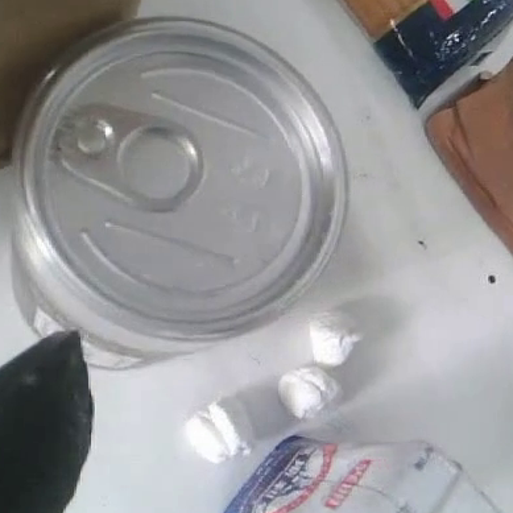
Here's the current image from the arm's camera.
Q: how wide would u say the white scrap located at (x=310, y=391) is
A: 2.1 cm
Q: Depth of the white scrap located at (x=310, y=391) from the viewer?
A: 25.5 cm
